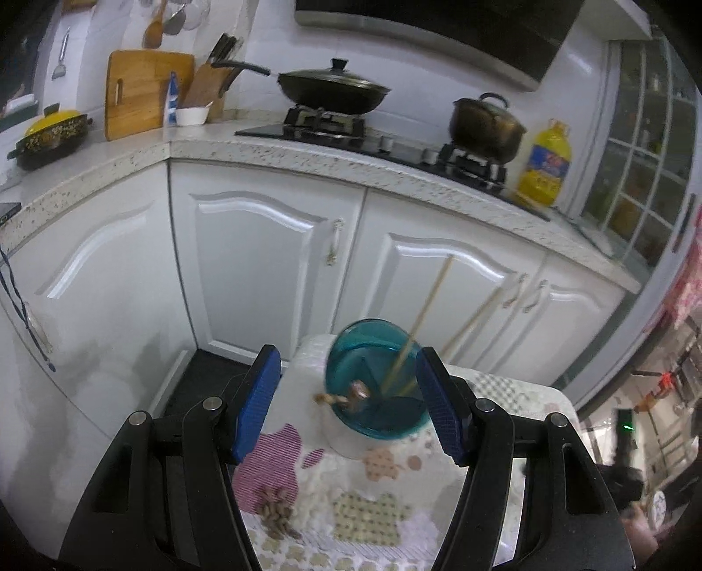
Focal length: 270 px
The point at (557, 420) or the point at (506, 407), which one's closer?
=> the point at (557, 420)
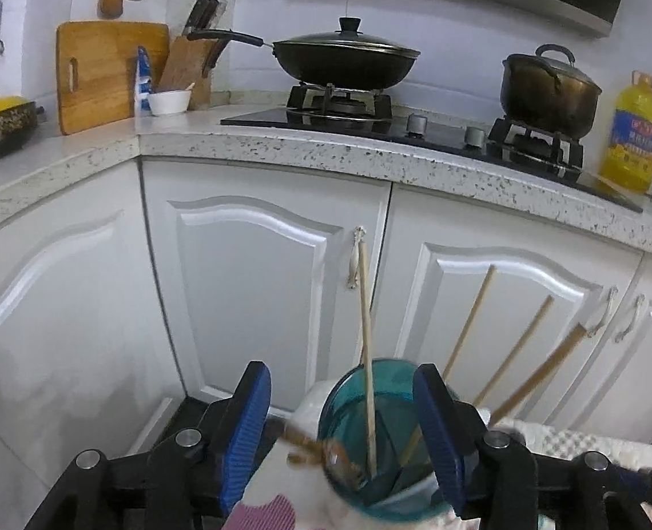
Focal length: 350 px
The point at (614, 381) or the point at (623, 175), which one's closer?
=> the point at (614, 381)
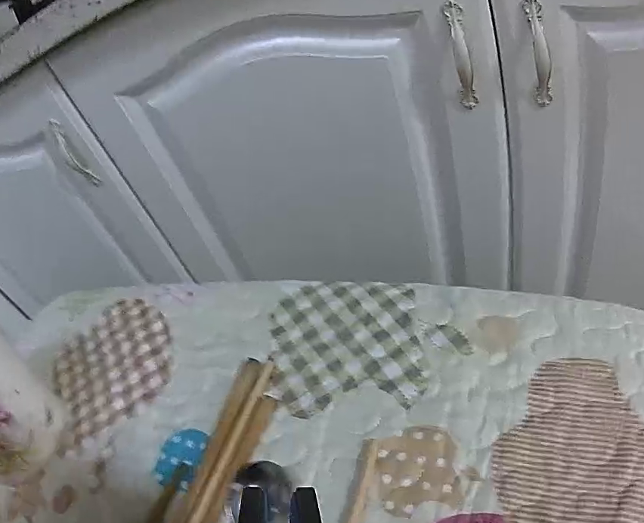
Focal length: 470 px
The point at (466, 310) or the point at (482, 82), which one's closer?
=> the point at (466, 310)
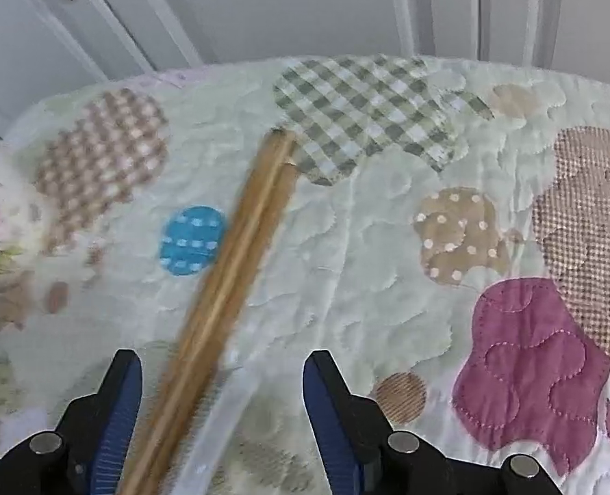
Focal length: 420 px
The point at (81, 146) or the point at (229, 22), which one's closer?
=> the point at (81, 146)
